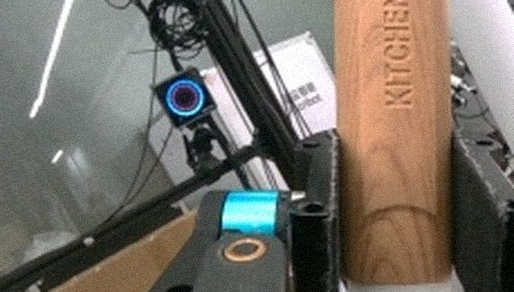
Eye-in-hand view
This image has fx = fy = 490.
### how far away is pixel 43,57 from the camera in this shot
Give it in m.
roughly 2.81 m

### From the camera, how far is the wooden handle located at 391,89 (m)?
roughly 0.10 m

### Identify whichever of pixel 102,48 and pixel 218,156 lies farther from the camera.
pixel 102,48

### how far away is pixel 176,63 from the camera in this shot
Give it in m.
roughly 1.44 m

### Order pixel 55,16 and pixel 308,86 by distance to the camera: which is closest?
pixel 308,86

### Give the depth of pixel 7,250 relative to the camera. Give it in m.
roughly 2.58 m

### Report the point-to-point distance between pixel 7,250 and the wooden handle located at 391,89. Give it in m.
roughly 2.80 m

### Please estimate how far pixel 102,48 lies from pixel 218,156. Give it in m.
roughly 1.76 m

